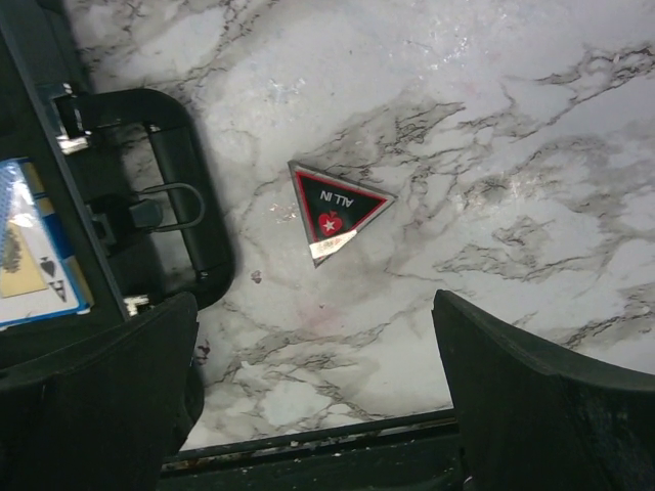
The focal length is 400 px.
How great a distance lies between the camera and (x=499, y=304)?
264 mm

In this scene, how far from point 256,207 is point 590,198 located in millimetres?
204

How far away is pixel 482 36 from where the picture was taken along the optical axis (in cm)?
21.3

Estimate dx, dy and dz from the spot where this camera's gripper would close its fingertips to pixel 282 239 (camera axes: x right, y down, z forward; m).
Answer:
(-0.026, -0.025, 0.120)

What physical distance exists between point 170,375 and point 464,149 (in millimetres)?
195

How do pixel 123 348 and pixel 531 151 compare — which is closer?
pixel 123 348

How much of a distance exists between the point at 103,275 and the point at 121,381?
0.162m

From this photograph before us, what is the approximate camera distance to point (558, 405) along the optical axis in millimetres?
67

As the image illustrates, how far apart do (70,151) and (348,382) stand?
0.769 feet

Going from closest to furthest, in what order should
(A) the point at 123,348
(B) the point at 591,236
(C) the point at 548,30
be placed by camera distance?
(A) the point at 123,348, (C) the point at 548,30, (B) the point at 591,236

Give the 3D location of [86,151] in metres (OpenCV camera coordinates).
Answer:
(-0.136, -0.054, 0.222)

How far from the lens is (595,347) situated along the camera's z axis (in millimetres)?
266

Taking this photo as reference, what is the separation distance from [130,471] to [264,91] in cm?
20.4

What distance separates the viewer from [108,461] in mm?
89

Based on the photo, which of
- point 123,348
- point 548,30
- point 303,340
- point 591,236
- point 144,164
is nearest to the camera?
point 123,348

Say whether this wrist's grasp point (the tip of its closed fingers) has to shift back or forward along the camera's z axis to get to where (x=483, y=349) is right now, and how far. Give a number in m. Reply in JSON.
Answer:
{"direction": "back", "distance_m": 0.050}

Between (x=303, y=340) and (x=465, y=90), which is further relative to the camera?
(x=303, y=340)

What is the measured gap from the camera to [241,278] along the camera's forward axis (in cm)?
28.3

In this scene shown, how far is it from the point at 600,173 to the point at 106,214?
11.12 inches

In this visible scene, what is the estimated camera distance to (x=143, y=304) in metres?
0.244

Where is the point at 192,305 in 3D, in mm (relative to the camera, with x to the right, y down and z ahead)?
(-49, 20, 143)

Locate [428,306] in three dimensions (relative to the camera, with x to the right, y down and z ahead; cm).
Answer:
(6.6, 3.9, 27.2)

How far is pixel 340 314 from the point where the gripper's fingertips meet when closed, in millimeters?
137

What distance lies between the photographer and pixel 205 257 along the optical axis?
255mm

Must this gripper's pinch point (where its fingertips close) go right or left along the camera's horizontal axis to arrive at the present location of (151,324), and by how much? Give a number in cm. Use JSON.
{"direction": "left", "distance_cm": 4.4}

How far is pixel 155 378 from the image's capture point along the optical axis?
11.1cm

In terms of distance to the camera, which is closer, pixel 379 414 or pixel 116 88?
pixel 116 88
